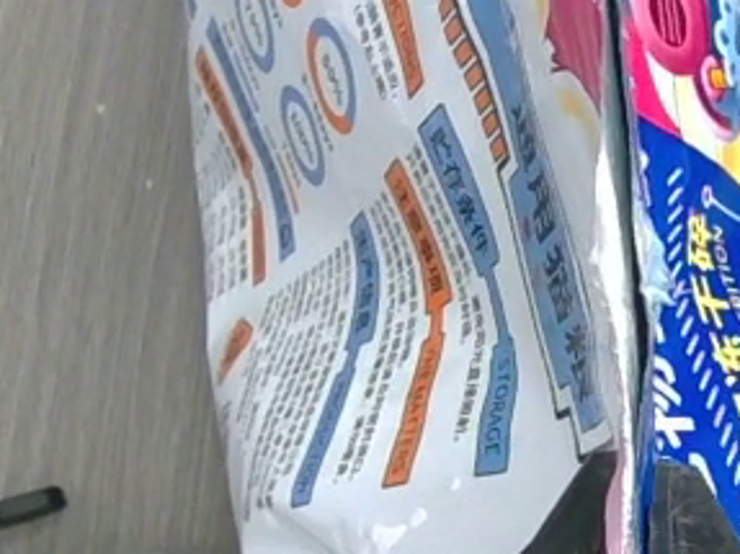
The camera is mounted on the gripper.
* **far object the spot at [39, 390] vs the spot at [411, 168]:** spot at [39, 390]
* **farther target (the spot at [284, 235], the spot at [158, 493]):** spot at [158, 493]
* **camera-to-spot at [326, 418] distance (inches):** 10
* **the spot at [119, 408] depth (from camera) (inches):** 17
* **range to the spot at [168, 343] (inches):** 17
